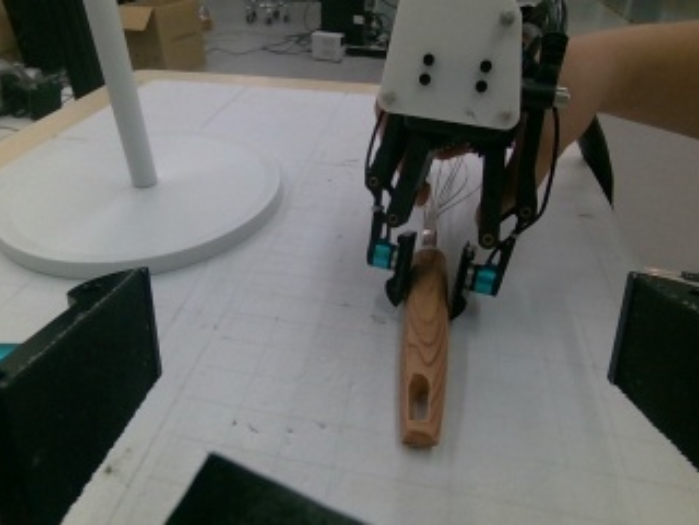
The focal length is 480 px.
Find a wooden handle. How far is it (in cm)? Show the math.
Position in the image: (424, 337)
Endpoints: (402, 347), (445, 349)
Size in pixels = sqrt((445 - 402)^2 + (349 - 347)^2) = 43 px
True size: about 2.1 cm
Depth = focal length * true size / size in pixels = 480 * 2.1 / 43 = 23.4 cm
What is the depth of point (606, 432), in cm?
21.1
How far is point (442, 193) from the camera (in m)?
0.38
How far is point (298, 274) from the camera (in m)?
0.30
